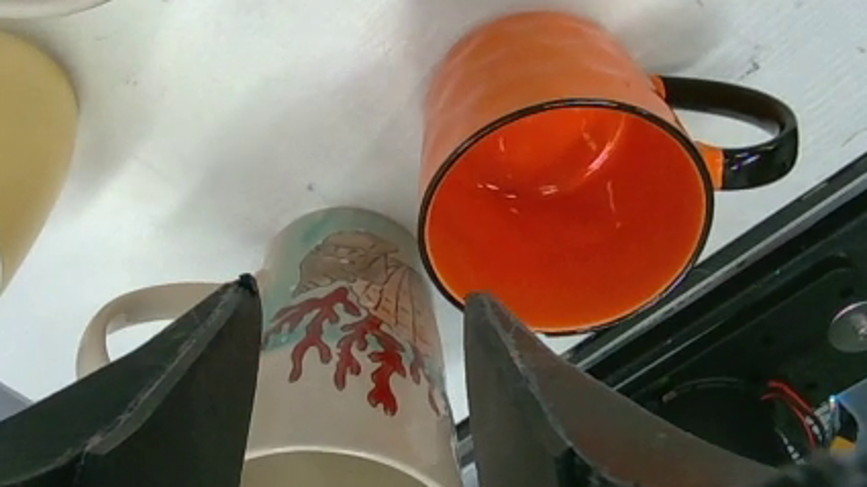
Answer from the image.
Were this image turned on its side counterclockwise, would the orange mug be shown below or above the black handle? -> below
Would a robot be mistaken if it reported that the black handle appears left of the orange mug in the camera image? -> yes
